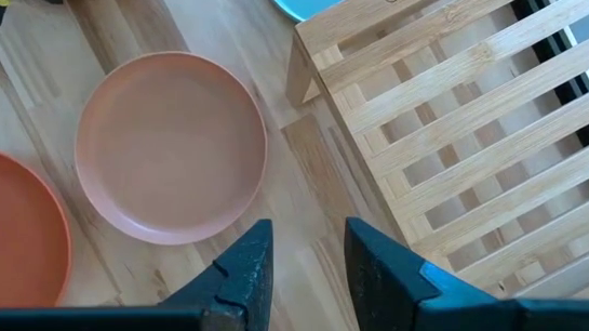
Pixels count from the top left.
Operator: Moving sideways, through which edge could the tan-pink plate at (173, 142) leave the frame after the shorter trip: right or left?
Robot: Left
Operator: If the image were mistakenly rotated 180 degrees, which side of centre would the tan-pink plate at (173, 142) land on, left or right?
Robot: Right
